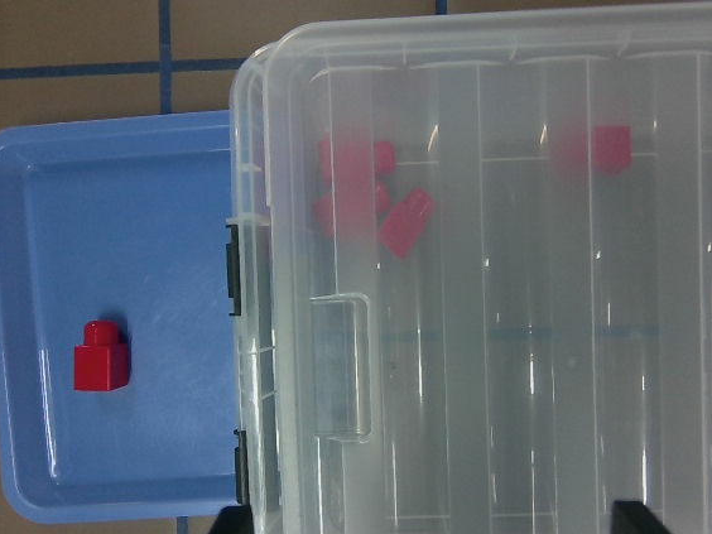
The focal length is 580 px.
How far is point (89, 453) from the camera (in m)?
0.514
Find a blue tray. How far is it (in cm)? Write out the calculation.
Position in the image: (33, 251)
Edges: (101, 120), (111, 520)
Span in pixels = √((111 − 101)² + (520 − 120)²) = 400 px
Physical span ≈ 33.4 cm
Depth = focal length × physical span / span in pixels = 580 × 33.4 / 400 = 48.4 cm
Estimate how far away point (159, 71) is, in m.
0.498
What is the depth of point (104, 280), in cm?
50.8
